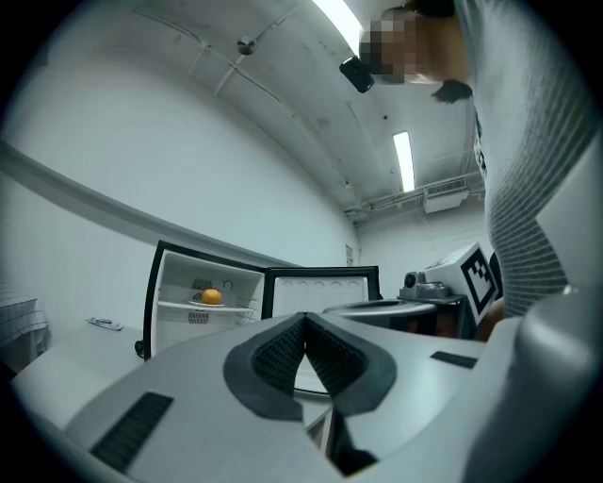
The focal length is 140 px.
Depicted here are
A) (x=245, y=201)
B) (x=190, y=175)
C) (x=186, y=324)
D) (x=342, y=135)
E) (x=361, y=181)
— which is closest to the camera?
(x=186, y=324)

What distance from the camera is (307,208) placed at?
2262 mm

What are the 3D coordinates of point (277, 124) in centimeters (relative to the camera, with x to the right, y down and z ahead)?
(-38.2, -175.7, 179.3)

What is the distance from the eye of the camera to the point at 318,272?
0.506 meters

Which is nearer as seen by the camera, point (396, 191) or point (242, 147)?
point (242, 147)

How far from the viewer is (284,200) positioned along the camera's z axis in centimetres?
185.9

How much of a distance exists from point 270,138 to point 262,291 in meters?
2.337

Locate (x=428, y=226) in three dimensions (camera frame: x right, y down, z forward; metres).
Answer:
(3.183, -0.348, 2.909)

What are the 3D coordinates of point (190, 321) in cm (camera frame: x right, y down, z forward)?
(-45.8, 33.1, 44.6)

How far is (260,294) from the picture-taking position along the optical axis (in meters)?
0.567

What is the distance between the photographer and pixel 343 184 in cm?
256.7

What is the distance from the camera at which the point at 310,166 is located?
8.080 ft

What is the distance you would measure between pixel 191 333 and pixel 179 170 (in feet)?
3.924

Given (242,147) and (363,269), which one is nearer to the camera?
(363,269)

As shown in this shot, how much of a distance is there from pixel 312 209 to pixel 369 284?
2.040 m

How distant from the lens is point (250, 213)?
1.402 meters

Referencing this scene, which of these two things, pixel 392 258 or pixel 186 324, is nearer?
pixel 186 324

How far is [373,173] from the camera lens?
2.671m

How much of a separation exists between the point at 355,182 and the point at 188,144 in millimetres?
3053

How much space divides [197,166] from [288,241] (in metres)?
1.257

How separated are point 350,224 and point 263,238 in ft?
9.062

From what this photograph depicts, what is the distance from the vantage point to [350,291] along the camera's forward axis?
1.501 feet

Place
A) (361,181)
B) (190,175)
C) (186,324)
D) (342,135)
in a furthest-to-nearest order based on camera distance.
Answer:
1. (361,181)
2. (342,135)
3. (190,175)
4. (186,324)
